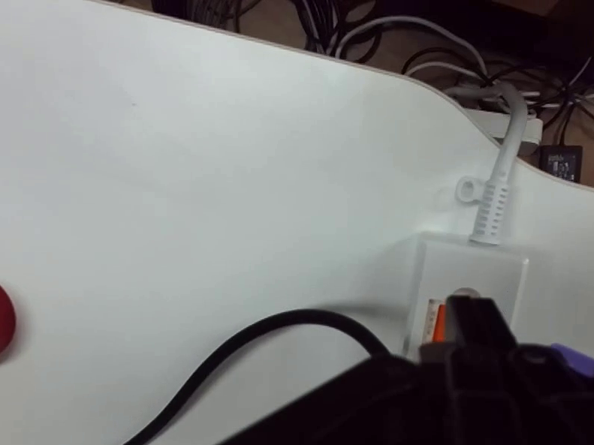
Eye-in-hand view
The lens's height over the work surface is 10.6 inches.
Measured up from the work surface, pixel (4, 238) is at 0.0 inches.
